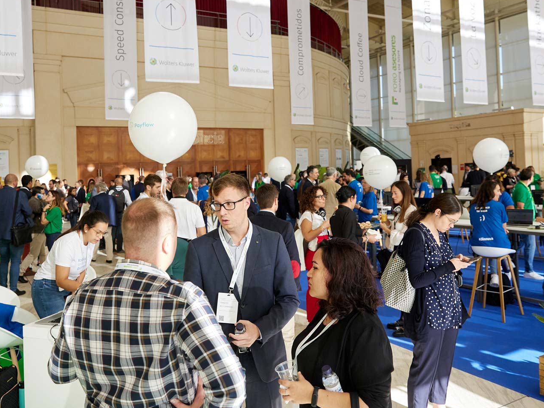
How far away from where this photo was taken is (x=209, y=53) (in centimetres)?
1809

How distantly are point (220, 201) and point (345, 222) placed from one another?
2.56m

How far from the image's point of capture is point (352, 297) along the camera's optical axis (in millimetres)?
1913

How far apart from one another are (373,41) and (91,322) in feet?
96.3

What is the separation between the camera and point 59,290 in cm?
389

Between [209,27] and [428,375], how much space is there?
17.4 m

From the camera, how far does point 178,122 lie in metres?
4.33

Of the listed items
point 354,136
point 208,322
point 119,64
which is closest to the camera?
point 208,322

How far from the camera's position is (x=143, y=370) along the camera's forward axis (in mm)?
1393

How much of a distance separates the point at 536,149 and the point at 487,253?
13.1 meters

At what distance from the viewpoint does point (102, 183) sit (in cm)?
1197

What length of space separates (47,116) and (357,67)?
1088 cm

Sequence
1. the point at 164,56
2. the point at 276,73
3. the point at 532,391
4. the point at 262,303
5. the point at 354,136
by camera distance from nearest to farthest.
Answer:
the point at 262,303
the point at 532,391
the point at 164,56
the point at 276,73
the point at 354,136

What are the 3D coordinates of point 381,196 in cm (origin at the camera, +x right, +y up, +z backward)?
(196, 14, -852)

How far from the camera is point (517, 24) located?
72.8 ft

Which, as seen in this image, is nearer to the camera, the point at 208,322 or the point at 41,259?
the point at 208,322

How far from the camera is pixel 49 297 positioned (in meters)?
3.82

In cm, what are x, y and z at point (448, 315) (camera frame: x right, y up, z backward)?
(109, -69, -294)

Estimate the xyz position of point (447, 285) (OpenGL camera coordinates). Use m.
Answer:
(1.10, -0.51, -2.99)

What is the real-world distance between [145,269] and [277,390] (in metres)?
1.22

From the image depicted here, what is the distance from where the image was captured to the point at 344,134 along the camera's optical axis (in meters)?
23.7

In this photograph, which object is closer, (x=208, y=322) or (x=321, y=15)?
(x=208, y=322)

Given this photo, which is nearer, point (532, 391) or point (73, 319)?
point (73, 319)
